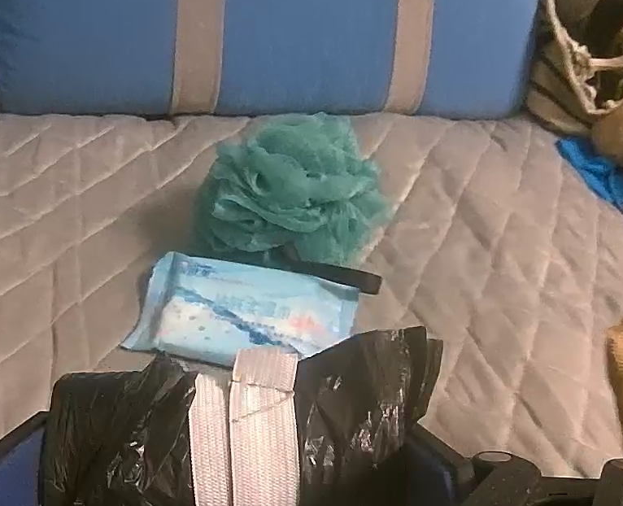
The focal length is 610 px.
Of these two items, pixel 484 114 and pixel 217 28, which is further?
pixel 484 114

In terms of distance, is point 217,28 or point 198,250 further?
point 217,28

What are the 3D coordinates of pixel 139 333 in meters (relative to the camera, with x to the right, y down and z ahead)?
(-0.094, 0.044, 0.320)

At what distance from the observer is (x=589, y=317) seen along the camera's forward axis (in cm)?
39.9

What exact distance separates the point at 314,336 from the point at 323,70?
0.314 metres

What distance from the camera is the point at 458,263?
423 millimetres

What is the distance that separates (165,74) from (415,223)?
250mm

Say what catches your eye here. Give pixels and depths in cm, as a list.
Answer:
- black plastic bag roll [237,447]: 11.5 cm

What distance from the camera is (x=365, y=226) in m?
0.379

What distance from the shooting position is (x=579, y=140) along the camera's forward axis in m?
0.630

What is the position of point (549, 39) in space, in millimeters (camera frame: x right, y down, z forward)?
(275, -241, 620)

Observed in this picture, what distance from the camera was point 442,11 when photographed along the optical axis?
0.568 metres

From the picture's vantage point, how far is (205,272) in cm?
34.2

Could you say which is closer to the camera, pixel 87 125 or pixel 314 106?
pixel 87 125

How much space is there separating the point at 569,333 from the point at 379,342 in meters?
0.292

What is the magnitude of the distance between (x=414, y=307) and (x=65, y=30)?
0.364m

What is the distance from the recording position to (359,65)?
56.2 centimetres

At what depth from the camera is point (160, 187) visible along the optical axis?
45.0 cm
